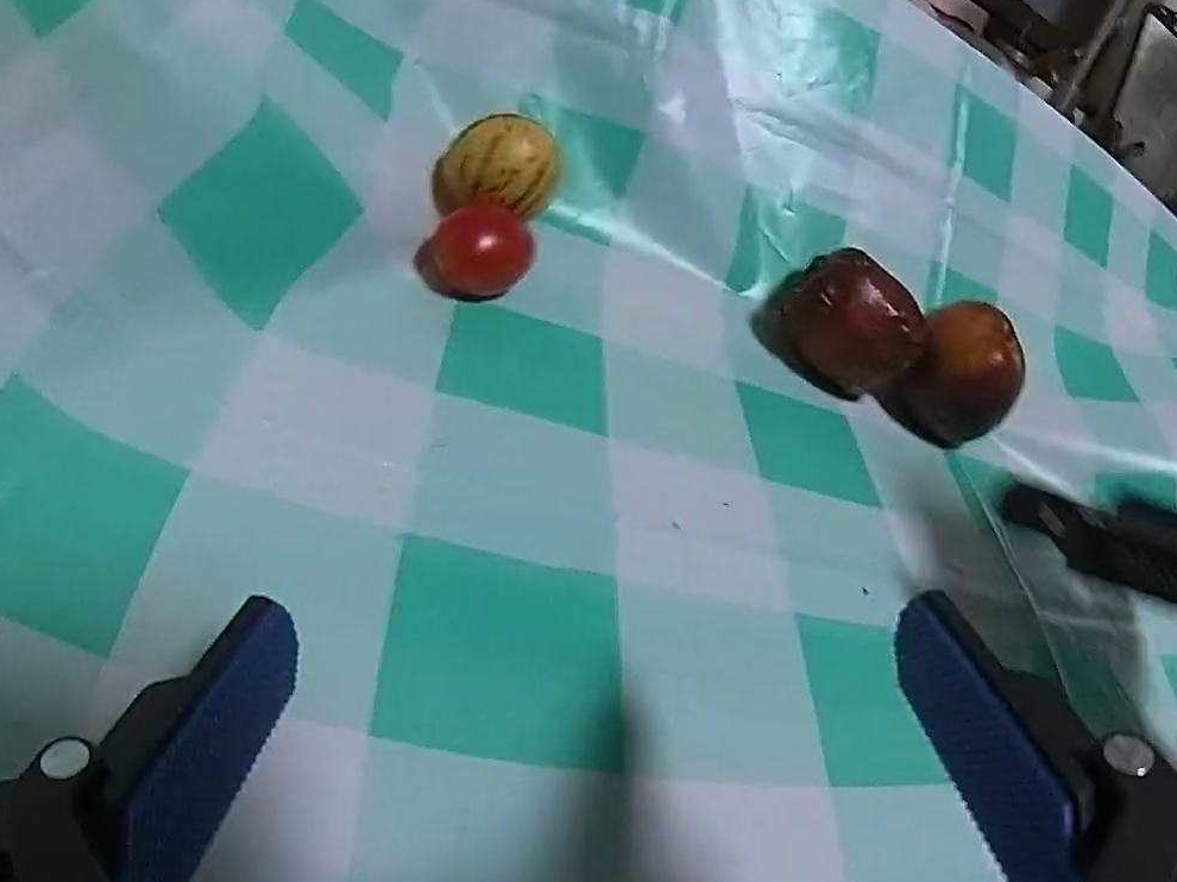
**Question:** What would you say the width of the red tomato at (479, 246) is in millimeters?
**Answer:** 36

**Question:** Which one is farther, camera-wise: the red tomato at (479, 246) or the brown fruit at (955, 396)?
**Answer:** brown fruit

**Question:** Give the depth of the yellow fruit at (505, 161) relative to the camera. [millimeters]
**Answer:** 262

**Question:** How far apart, point to point, are the brown fruit at (955, 396) and the red tomato at (479, 246) in millimeters?
**Answer:** 213

